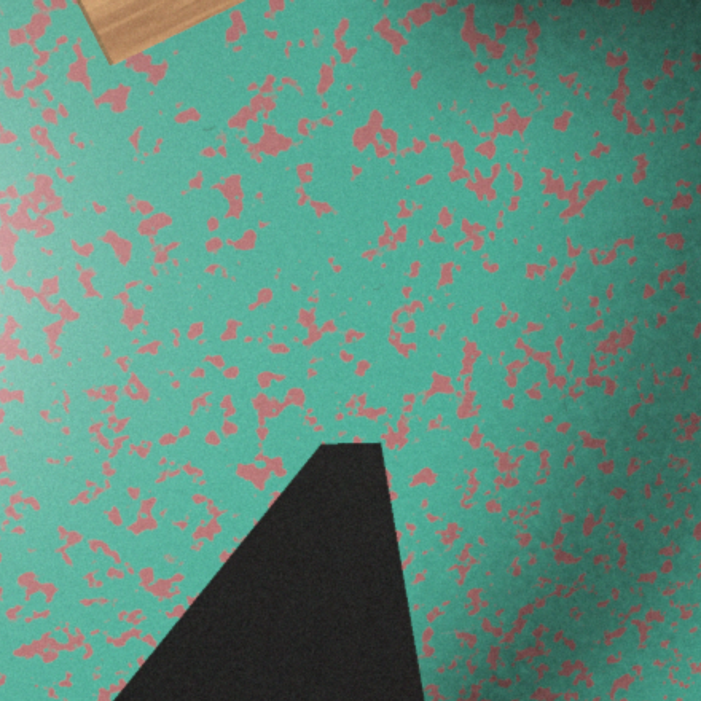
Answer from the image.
How far would the fingers have to move in a straight line to touch the surface at (96, 598)?
30.7 cm
how far sideways is the surface at (274, 86) from the tool tip
Left 4.0 cm
